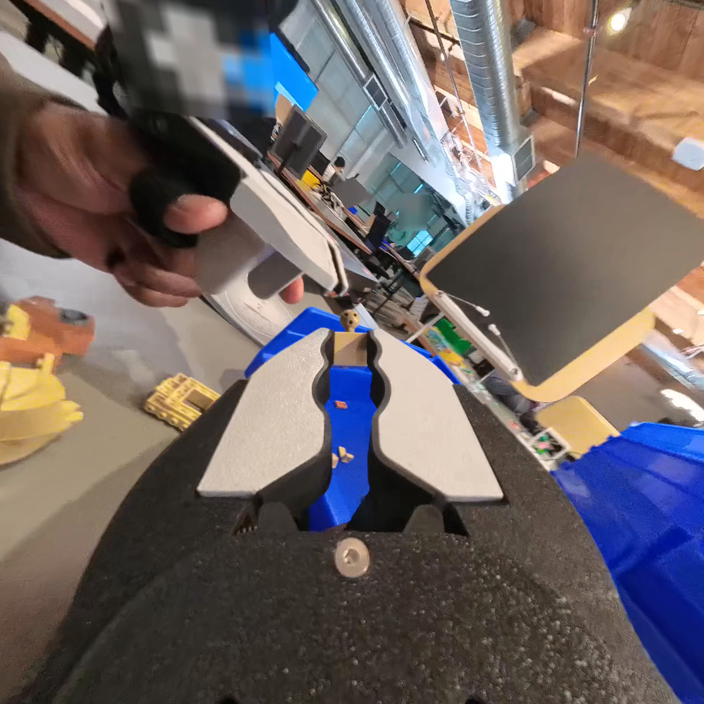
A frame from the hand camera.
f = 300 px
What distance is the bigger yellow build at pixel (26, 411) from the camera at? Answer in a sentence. The depth is 4.6 inches.
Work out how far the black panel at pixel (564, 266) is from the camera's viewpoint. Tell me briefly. Approximately 20.6 inches.
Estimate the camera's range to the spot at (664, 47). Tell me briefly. Somewhere near 95.0 inches.
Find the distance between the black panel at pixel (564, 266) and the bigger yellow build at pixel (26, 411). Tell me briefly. Looks like 26.4 inches.
